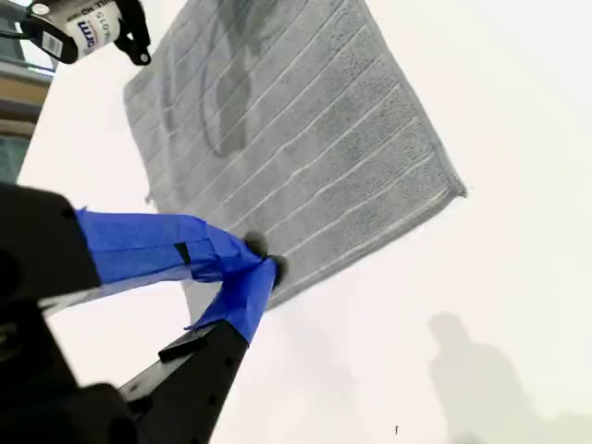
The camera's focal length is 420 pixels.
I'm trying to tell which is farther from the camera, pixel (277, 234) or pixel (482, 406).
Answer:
pixel (277, 234)
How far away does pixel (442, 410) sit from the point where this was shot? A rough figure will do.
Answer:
253 millimeters
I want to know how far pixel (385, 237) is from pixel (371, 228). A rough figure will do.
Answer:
12 millimeters
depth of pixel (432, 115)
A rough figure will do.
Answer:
258 millimeters
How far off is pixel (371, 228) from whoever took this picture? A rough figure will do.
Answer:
287 millimeters
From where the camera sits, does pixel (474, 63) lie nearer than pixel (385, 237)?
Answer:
yes
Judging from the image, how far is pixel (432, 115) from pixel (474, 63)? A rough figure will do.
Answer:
36 millimeters
